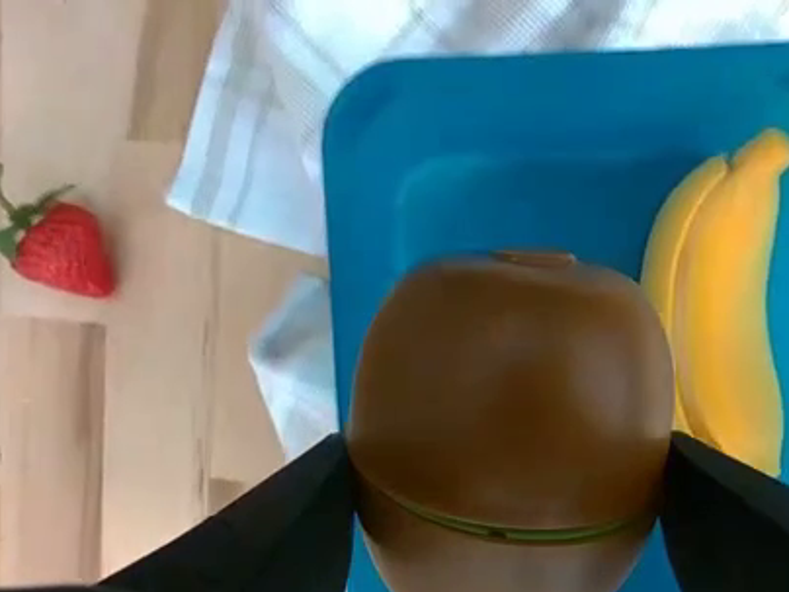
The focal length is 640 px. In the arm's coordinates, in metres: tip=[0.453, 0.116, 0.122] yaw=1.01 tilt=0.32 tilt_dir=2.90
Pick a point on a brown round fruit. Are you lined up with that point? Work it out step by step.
Brown round fruit: pixel (512, 440)
Where the gripper would land: (514, 461)
Error right in the picture ≈ 0.000 m
Error up in the picture ≈ 0.008 m
Picture right, in the arm's axes = (cos(yaw), sin(yaw)) = (cos(1.01), sin(1.01)) = (0.532, 0.847)
Picture up, in the arm's axes = (-sin(yaw), cos(yaw)) = (-0.847, 0.532)
Move = error right × picture right + error up × picture up = 0.000 × (0.532, 0.847) + 0.008 × (-0.847, 0.532) = (-0.007, 0.004) m
Target = tip + move = (0.453, 0.116) + (-0.007, 0.004) = (0.446, 0.120) m
Distance to move = √((-0.007)² + 0.004²) = 0.008 m
Lined up (within 0.02 m)? 0.008 < 0.02, so yes
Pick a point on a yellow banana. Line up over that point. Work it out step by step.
Yellow banana: pixel (719, 294)
Where the gripper would land: (514, 461)
Error right in the picture ≈ 0.056 m
Error up in the picture ≈ 0.031 m
Picture right, in the arm's axes = (cos(yaw), sin(yaw)) = (cos(1.01), sin(1.01)) = (0.532, 0.847)
Picture up, in the arm's axes = (-sin(yaw), cos(yaw)) = (-0.847, 0.532)
Move = error right × picture right + error up × picture up = 0.056 × (0.532, 0.847) + 0.031 × (-0.847, 0.532) = (0.004, 0.064) m
Target = tip + move = (0.453, 0.116) + (0.004, 0.064) = (0.457, 0.180) m
Distance to move = √(0.004² + 0.064²) = 0.064 m
Lined up to begin with (within 0.02 m)? 0.064 ≥ 0.02, so no
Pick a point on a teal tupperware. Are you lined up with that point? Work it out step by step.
Teal tupperware: pixel (600, 118)
Where the gripper would land: (514, 461)
Error right in the picture ≈ 0.023 m
Error up in the picture ≈ 0.080 m
Picture right, in the arm's axes = (cos(yaw), sin(yaw)) = (cos(1.01), sin(1.01)) = (0.532, 0.847)
Picture up, in the arm's axes = (-sin(yaw), cos(yaw)) = (-0.847, 0.532)
Move = error right × picture right + error up × picture up = 0.023 × (0.532, 0.847) + 0.080 × (-0.847, 0.532) = (-0.056, 0.062) m
Target = tip + move = (0.453, 0.116) + (-0.056, 0.062) = (0.397, 0.178) m
Distance to move = √((-0.056)² + 0.062²) = 0.084 m
Lined up (within 0.02 m)? 0.084 ≥ 0.02, so no
